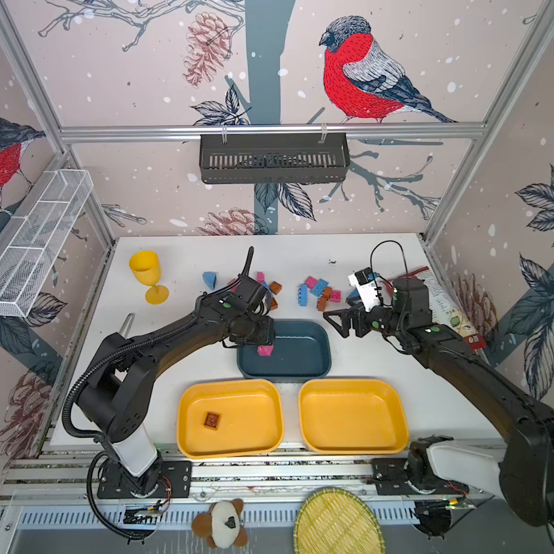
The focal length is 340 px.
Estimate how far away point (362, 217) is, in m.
1.243
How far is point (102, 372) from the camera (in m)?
0.475
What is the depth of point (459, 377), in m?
0.542
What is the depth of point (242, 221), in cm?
125.1
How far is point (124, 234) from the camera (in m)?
1.281
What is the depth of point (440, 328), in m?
0.630
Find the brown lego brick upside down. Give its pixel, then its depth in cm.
(211, 420), 81.2 cm
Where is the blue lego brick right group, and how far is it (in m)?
(321, 284), 1.106 m
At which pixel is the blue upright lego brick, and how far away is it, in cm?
(303, 294), 106.2 cm
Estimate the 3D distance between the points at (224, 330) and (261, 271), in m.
0.491
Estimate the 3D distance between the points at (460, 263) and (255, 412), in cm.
82.9
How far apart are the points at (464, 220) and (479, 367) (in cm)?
73.0
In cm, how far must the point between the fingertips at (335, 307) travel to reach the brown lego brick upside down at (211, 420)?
41.0
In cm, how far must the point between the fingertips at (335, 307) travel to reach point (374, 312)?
11.8
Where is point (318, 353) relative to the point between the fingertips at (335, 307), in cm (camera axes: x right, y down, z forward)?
-2.7, 13.8, 8.9
